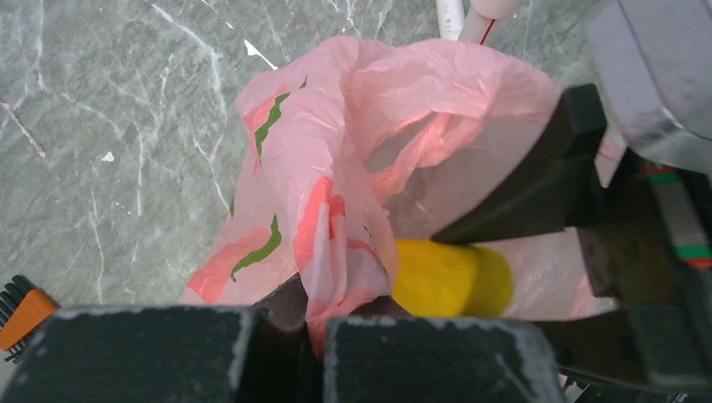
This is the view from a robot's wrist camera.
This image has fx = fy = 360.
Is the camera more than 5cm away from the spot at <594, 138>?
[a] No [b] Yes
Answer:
b
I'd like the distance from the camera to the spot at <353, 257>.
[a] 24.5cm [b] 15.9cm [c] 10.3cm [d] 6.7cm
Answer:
c
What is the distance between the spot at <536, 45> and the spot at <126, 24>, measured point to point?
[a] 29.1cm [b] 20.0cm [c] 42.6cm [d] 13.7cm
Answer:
c
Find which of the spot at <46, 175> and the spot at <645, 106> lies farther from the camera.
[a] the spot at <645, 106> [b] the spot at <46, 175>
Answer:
b
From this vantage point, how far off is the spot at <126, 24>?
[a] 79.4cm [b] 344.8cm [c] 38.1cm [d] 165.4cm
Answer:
c
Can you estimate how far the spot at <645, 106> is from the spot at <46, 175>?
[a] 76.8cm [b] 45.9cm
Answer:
b
